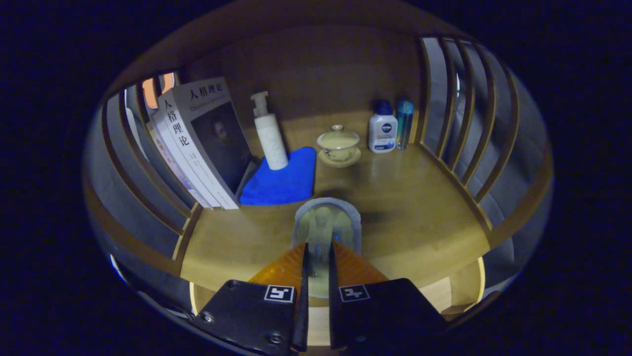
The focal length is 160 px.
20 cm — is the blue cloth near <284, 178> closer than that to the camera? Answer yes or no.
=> No
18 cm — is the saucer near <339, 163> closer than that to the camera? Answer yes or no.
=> No
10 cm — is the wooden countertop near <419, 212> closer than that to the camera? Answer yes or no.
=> No
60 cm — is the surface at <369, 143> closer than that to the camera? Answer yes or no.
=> Yes
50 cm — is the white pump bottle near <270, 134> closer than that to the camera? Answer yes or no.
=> Yes
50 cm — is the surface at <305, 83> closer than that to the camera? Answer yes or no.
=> Yes
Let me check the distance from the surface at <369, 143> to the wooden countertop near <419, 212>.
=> 21.6 cm
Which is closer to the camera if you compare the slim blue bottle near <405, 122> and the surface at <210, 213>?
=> The surface at <210, 213>
